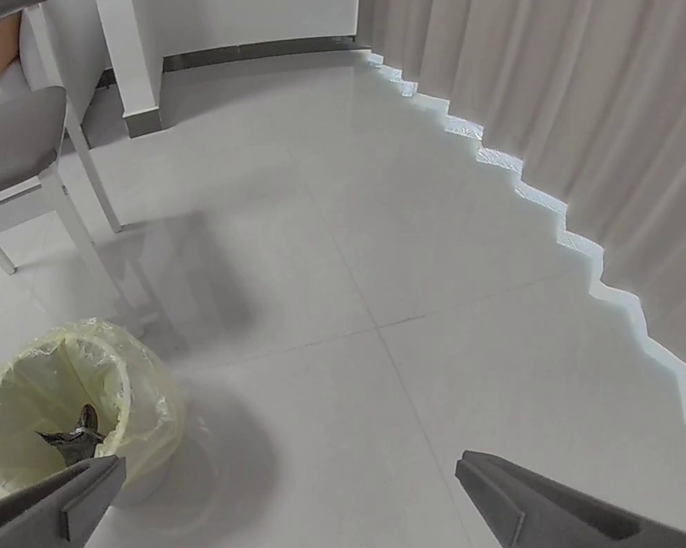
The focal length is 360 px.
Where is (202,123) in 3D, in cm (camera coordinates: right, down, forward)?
(-53.4, -59.4, 128.2)

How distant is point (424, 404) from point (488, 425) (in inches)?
5.06

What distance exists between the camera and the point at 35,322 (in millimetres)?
661

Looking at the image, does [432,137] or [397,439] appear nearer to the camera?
[397,439]

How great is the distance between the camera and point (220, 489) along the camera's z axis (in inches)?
20.31

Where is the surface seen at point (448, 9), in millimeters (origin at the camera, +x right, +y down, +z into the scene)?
(433, -1003, 1199)

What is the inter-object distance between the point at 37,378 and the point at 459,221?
40.05 inches

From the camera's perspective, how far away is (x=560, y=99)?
35.62 inches

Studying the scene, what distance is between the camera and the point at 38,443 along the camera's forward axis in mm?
355

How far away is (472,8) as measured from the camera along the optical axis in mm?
1078

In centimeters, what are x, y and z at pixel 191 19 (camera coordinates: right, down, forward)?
(-72.3, -130.1, 150.0)

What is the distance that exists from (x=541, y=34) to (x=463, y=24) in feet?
1.323

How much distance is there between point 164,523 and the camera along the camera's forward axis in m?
0.463

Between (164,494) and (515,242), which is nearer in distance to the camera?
(164,494)

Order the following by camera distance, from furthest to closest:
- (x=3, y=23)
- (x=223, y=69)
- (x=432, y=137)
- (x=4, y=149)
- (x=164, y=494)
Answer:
1. (x=223, y=69)
2. (x=432, y=137)
3. (x=3, y=23)
4. (x=164, y=494)
5. (x=4, y=149)

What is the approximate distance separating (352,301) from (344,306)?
0.022m

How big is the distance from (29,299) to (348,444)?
0.834 meters

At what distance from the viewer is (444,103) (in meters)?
1.453

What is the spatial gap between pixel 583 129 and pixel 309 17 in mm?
1542

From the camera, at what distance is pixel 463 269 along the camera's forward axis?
0.888 metres

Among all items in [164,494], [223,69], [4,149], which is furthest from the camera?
[223,69]

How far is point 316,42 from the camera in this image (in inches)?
73.16

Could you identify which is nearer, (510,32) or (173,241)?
(173,241)
